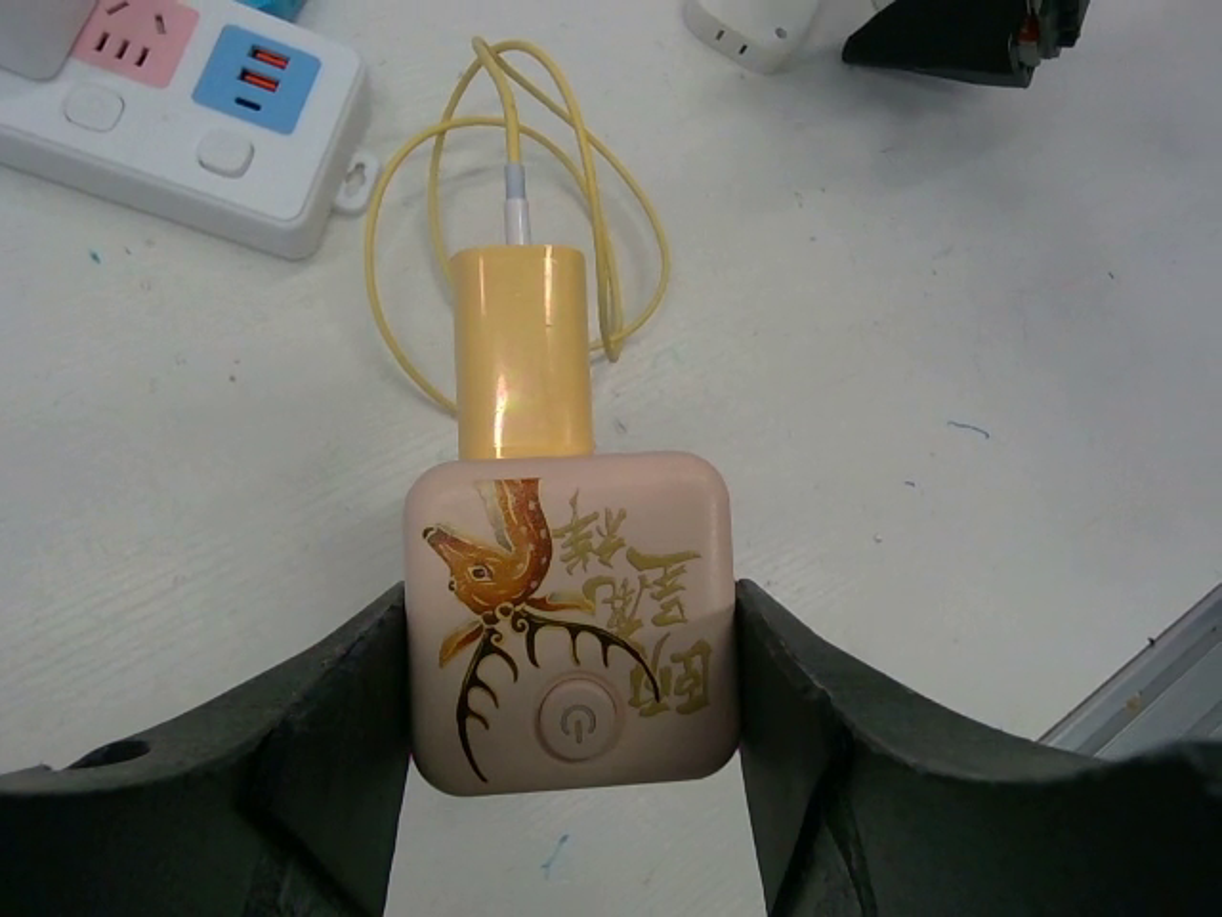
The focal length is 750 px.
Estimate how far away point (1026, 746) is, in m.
0.068
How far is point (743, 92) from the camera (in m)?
0.352
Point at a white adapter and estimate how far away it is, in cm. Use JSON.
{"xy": [214, 119], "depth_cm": 25.2}
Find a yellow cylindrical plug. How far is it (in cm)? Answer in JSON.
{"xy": [520, 295], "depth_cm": 13.8}
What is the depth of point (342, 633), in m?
0.112
